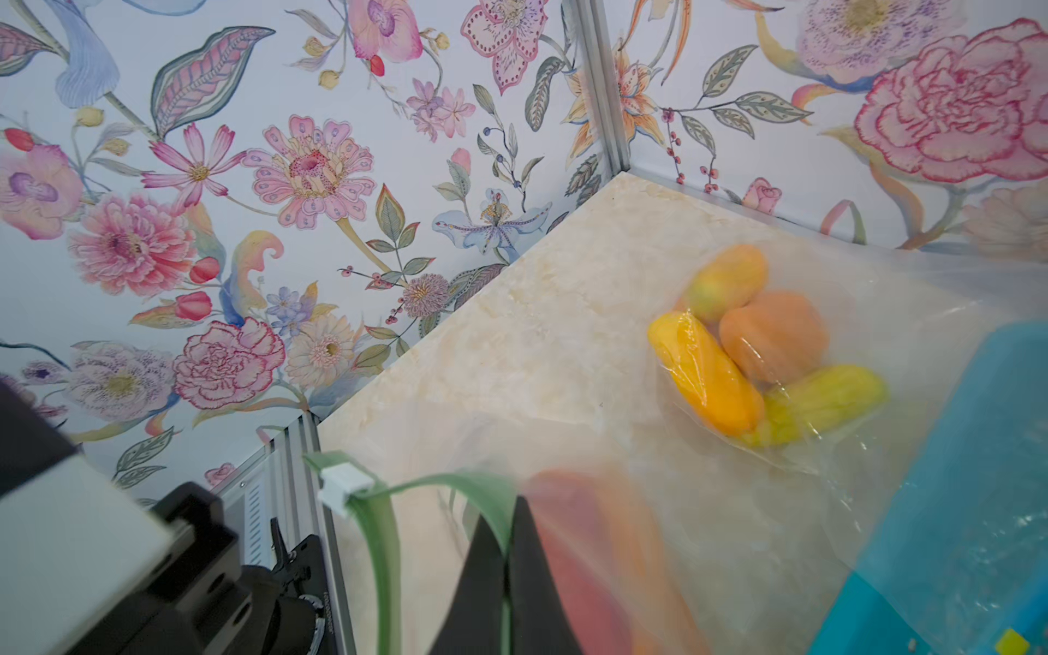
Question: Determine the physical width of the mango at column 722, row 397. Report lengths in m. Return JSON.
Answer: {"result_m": 0.05}

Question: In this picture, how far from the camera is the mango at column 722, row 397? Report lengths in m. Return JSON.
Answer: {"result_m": 0.29}

